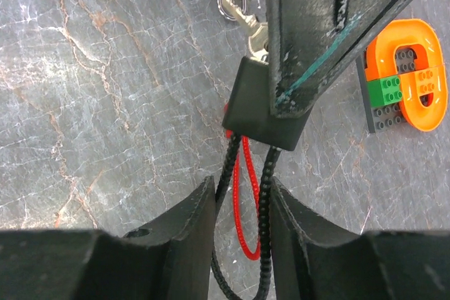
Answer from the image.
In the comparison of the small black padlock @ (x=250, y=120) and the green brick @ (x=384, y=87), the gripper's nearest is the small black padlock.
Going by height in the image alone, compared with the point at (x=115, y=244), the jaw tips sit higher.
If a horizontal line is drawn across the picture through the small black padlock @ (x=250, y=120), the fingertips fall below it.
